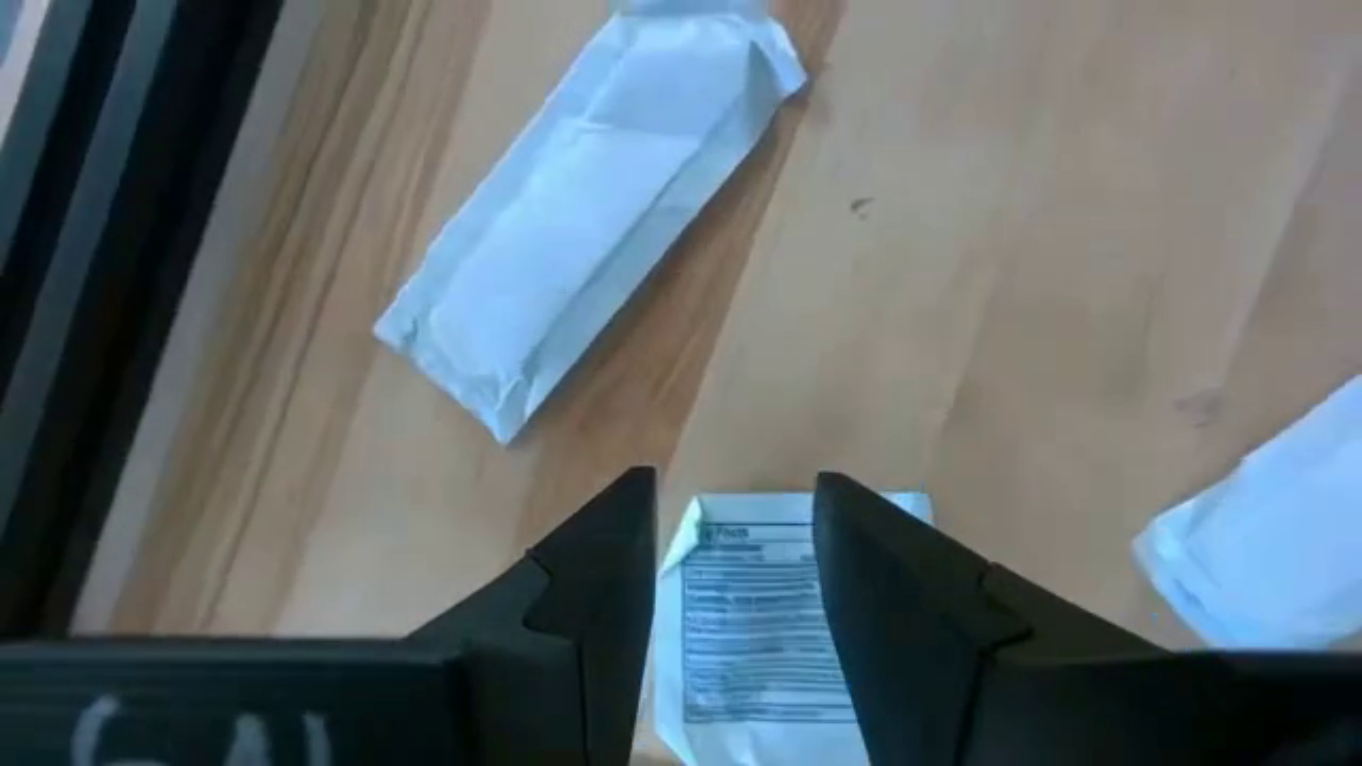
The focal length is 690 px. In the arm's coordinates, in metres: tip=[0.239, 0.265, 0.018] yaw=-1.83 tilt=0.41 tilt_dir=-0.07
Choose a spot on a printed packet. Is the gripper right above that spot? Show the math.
Printed packet: at (743, 556)
Where the gripper would land: (749, 500)
Offset right in the picture ≈ -0.002 m
Offset up in the picture ≈ -0.010 m
Picture right, in the arm's axes = (cos(yaw), sin(yaw)) = (cos(-1.83), sin(-1.83)) = (-0.256, -0.967)
Picture up, in the arm's axes = (-sin(yaw), cos(yaw)) = (0.967, -0.256)
Move = offset right · picture right + offset up · picture up = -0.002 · (-0.256, -0.967) + (-0.010) · (0.967, -0.256) = (-0.009, 0.004) m
Target = tip + move = (0.239, 0.265) + (-0.009, 0.004) = (0.230, 0.269) m
Length of the move = √((-0.009)² + 0.004²) = 0.010 m
Lined up (within 0.02 m)? 0.010 < 0.02, so yes
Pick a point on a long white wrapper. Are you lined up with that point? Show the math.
Long white wrapper: at (586, 213)
Where the gripper would land: (749, 500)
Offset right in the picture ≈ -0.028 m
Offset up in the picture ≈ 0.051 m
Picture right, in the arm's axes = (cos(yaw), sin(yaw)) = (cos(-1.83), sin(-1.83)) = (-0.256, -0.967)
Picture up, in the arm's axes = (-sin(yaw), cos(yaw)) = (0.967, -0.256)
Move = offset right · picture right + offset up · picture up = -0.028 · (-0.256, -0.967) + 0.051 · (0.967, -0.256) = (0.056, 0.014) m
Target = tip + move = (0.239, 0.265) + (0.056, 0.014) = (0.295, 0.279) m
Length of the move = √(0.056² + 0.014²) = 0.058 m
Lined up (within 0.02 m)? 0.058 ≥ 0.02, so no
